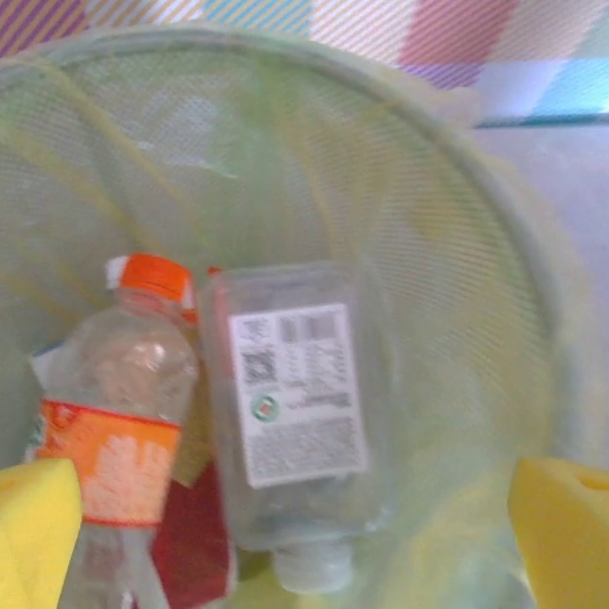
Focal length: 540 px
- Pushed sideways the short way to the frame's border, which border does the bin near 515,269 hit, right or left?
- Right.
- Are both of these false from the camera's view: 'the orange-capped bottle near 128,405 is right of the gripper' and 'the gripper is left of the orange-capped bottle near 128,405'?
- Yes.
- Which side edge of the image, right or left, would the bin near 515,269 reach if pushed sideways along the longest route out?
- Left.
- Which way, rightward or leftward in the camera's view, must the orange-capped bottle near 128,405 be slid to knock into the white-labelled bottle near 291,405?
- Rightward.
